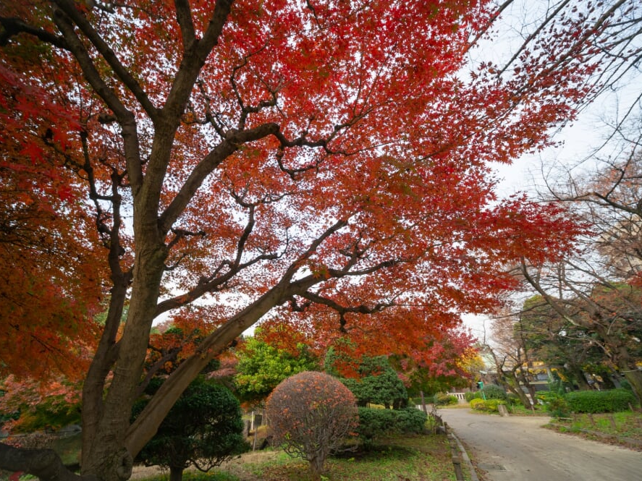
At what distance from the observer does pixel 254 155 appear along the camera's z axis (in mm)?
4906

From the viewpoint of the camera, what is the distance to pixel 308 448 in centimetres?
840

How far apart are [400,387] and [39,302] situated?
508 inches

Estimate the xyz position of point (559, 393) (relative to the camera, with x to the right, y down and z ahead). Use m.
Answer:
(16.18, 10.45, 22.07)

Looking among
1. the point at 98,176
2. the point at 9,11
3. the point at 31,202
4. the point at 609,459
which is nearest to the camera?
the point at 9,11

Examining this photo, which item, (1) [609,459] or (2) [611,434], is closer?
(1) [609,459]

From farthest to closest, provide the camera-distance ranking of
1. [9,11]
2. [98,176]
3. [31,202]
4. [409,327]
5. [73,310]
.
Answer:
[409,327] → [98,176] → [73,310] → [31,202] → [9,11]

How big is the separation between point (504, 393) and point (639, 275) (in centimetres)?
2101

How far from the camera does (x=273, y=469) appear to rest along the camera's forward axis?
9505 millimetres

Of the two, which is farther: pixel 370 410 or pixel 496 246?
pixel 370 410

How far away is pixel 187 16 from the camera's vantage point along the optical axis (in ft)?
11.7

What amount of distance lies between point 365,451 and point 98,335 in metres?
9.74

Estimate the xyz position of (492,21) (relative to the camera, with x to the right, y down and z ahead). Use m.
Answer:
(2.12, -2.72, 3.99)

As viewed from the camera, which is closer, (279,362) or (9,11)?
(9,11)

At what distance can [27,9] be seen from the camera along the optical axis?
376 cm

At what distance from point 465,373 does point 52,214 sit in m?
23.0

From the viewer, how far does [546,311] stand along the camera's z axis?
17.7 metres

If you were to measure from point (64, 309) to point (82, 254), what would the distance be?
1.05 metres

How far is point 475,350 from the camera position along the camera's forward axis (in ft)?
81.6

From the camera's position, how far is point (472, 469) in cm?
825

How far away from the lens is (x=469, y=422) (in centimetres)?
2120

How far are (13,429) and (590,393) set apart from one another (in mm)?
28993

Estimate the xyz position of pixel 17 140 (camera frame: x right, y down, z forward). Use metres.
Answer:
(-3.99, -1.31, 3.89)
